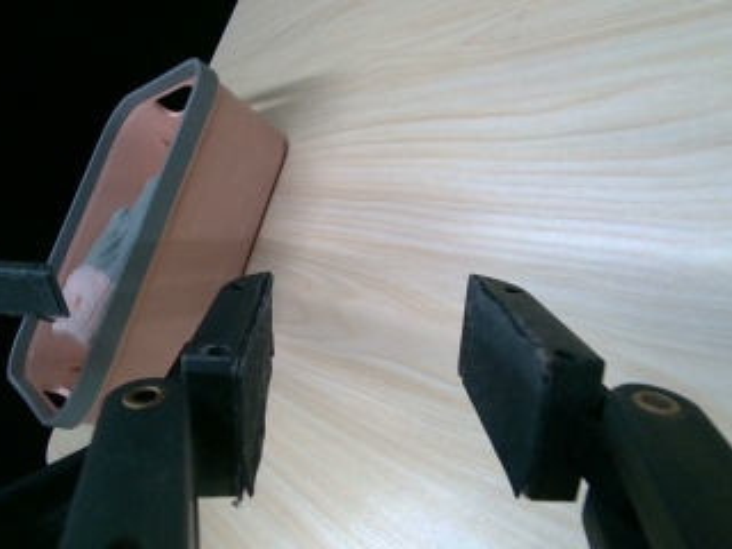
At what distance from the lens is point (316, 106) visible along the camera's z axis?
1.265 ft

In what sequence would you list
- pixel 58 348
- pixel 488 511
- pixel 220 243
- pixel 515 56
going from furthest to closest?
pixel 58 348 > pixel 220 243 > pixel 515 56 > pixel 488 511

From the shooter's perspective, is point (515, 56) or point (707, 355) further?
point (515, 56)

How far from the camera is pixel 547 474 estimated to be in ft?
0.25

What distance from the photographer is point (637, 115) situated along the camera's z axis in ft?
0.70

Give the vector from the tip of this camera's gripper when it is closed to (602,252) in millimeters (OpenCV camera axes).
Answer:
(94, -15, 91)

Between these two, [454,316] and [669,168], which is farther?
[454,316]

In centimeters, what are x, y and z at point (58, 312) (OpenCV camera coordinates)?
(-13.5, 1.7, 20.6)

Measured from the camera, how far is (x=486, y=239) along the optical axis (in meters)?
0.24

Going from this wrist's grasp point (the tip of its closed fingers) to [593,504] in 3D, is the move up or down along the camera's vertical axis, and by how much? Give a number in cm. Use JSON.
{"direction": "down", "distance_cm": 2.5}

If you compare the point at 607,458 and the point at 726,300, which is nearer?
the point at 607,458

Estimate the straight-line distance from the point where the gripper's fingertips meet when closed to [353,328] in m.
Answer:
0.17

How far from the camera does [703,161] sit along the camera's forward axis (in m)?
0.19

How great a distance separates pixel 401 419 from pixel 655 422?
0.18 meters

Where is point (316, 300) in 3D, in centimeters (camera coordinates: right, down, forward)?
(-3.1, 1.6, 30.6)

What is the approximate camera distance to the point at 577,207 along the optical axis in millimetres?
218

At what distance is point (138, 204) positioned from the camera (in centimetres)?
39.9

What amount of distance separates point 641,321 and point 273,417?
7.90 inches

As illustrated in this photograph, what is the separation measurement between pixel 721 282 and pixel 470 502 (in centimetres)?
12.0

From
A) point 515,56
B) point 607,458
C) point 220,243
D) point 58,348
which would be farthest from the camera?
point 58,348

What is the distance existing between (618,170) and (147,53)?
995mm

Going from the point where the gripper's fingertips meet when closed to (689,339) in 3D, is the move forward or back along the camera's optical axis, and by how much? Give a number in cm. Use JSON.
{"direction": "forward", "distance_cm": 6.3}

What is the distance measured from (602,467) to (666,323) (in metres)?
0.13

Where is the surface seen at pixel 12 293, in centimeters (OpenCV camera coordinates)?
(-15.6, 0.9, 20.4)

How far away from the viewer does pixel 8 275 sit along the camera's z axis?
0.20m

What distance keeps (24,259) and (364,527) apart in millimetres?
966

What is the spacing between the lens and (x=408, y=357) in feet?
0.81
